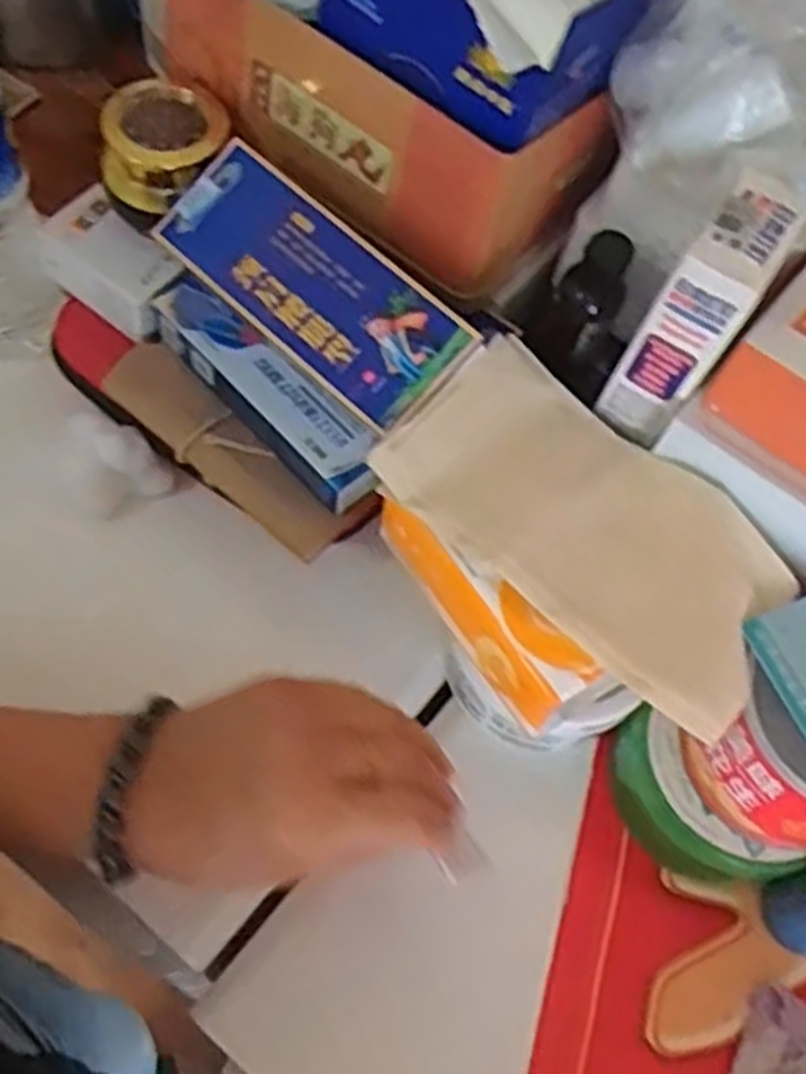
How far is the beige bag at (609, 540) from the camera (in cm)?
40.4
